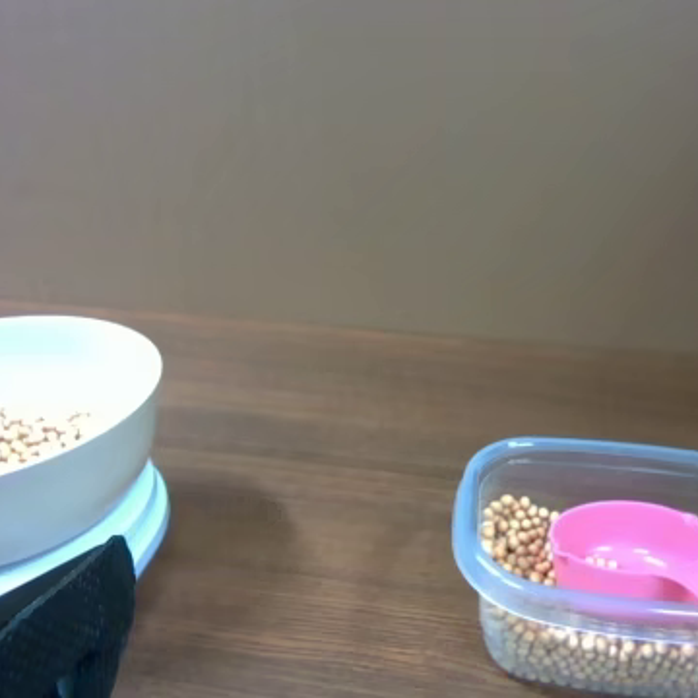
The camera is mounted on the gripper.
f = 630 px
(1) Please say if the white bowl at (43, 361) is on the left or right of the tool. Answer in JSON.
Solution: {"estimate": "left"}
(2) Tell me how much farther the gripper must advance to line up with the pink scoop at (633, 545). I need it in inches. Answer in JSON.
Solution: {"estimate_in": 7.1}
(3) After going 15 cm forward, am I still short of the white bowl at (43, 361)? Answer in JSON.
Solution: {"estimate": true}
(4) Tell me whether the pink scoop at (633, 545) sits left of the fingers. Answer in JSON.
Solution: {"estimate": false}
